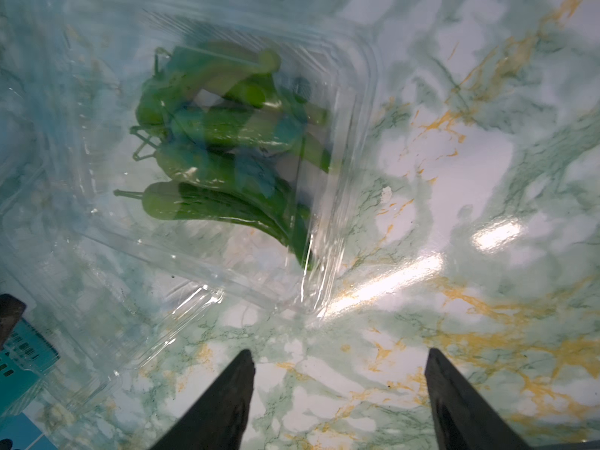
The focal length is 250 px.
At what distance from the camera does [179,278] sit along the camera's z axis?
0.249 meters

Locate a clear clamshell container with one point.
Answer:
(200, 265)

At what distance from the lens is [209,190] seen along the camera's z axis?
0.161 meters

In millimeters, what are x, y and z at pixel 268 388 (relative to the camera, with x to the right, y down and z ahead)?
(-29, 151, 257)

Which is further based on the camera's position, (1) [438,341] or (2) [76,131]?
(2) [76,131]

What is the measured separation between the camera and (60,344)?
0.373m

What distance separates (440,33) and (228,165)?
13.2cm

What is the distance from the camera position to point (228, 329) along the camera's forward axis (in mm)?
249

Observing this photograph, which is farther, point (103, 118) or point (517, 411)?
point (103, 118)

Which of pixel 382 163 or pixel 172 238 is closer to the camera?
pixel 382 163

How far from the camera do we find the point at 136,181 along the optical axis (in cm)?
22.8

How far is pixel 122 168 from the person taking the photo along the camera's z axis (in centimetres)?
22.8

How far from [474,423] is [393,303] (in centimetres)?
12.1

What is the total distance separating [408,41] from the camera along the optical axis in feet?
0.411

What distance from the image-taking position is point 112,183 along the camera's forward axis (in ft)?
0.783

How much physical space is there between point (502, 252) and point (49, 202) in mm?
393

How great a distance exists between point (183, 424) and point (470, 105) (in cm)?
16.8

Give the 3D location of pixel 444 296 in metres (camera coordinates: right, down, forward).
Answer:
(0.099, 0.045, 0.161)
